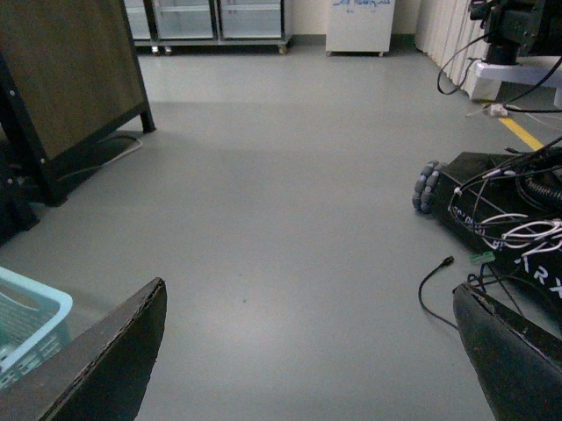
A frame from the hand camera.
Operator: So how far is the point at (259, 315) from the point at (133, 331) (centimeters)? Tell me briefly.
Robot: I get 72.3 cm.
Operator: At what distance from the camera does the point at (133, 331) appear (centimeters)? Tell me briefly.
Robot: The depth is 8.0 cm.
Operator: Depth reading at the point at (259, 315) (centimeters)? Tell me briefly.
Robot: Somewhere near 77.6 cm.
Operator: Is the point at (233, 302) at a shallower depth than the point at (500, 402)? True or false?
Robot: false
Operator: Along the viewing direction, how far away is the point at (495, 276) (centimeters)? Tell me briefly.
Robot: The camera is 78.5 cm from the point at (495, 276).
Operator: How far is the point at (233, 302) away from the point at (495, 276) (centimeters)? Tell me briefly.
Robot: ~60.1 cm
